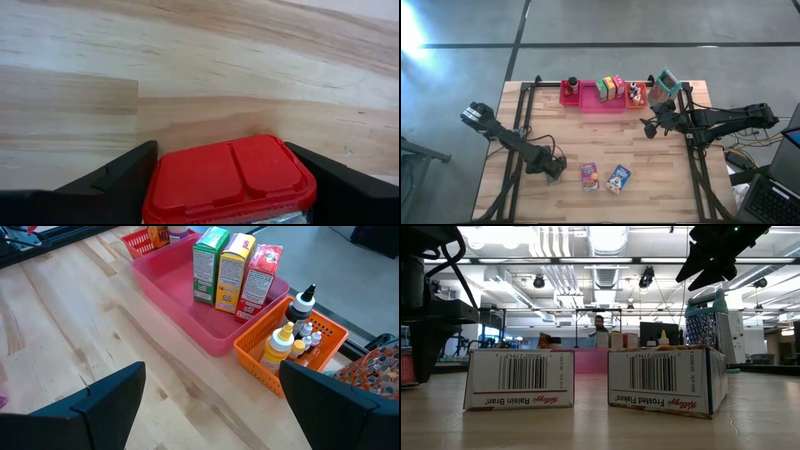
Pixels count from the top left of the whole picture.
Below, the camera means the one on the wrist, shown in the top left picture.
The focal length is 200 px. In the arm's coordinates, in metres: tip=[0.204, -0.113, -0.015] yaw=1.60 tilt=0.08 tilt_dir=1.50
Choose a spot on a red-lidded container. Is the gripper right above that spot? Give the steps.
Red-lidded container: pixel (230, 174)
Where the gripper would land: (219, 149)
Offset right in the picture ≈ -0.002 m
Offset up in the picture ≈ 0.008 m (as if seen from straight overhead; perspective puts the point's pixel below the landing spot)
Picture right, in the arm's axes = (cos(yaw), sin(yaw)) = (cos(1.60), sin(1.60)) = (-0.029, 1.000)
Picture up, in the arm's axes = (-sin(yaw), cos(yaw)) = (-1.000, -0.029)
Move = offset right × picture right + offset up × picture up = -0.002 × (-0.029, 1.000) + 0.008 × (-1.000, -0.029) = (-0.008, -0.002) m
Target = tip + move = (0.204, -0.113) + (-0.008, -0.002) = (0.196, -0.115) m
Distance to move = √((-0.008)² + (-0.002)²) = 0.008 m
Lined up (within 0.02 m)? 0.008 < 0.02, so yes
